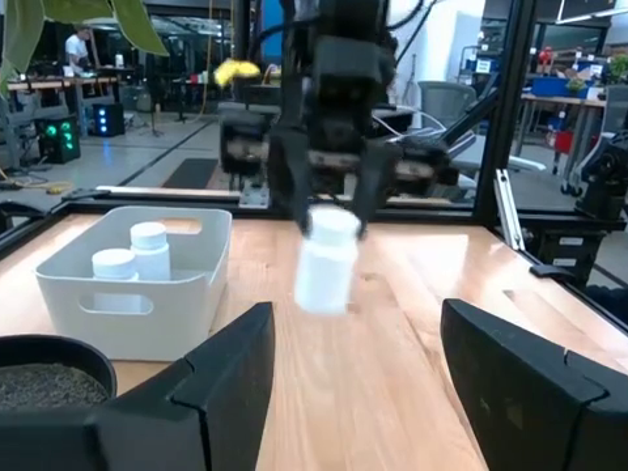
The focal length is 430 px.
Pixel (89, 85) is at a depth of 451 centimetres.
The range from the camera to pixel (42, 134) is 392 centimetres.
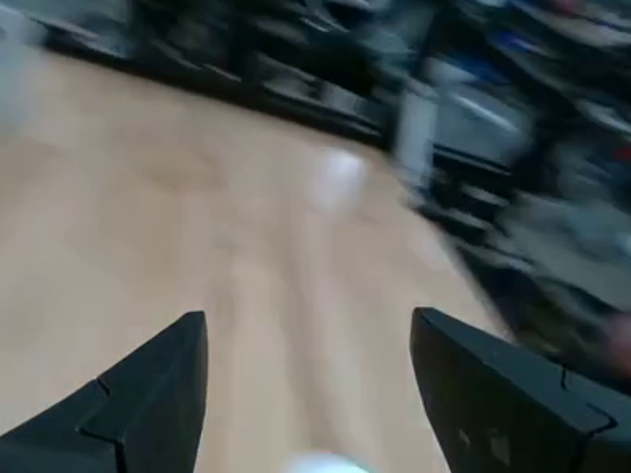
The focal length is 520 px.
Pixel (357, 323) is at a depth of 38 centimetres.
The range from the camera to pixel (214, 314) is 33 centimetres.
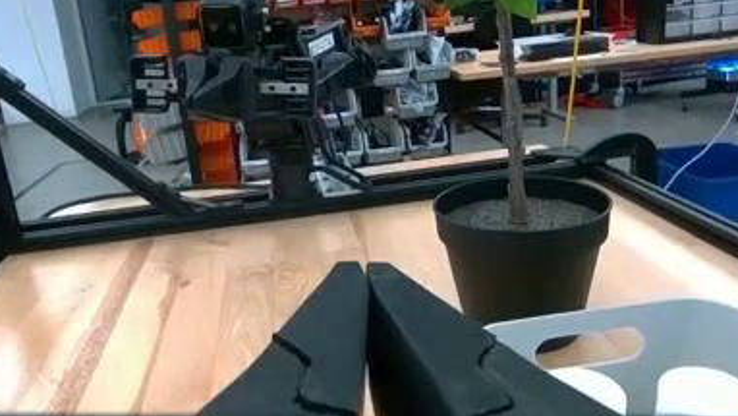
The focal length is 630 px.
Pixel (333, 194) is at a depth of 75 centimetres.
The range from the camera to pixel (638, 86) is 442 centimetres.
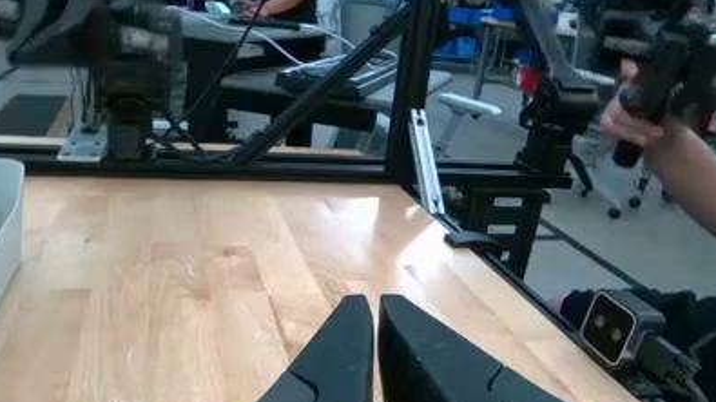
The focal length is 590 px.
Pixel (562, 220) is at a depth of 332 centimetres.
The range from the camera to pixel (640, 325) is 43 centimetres.
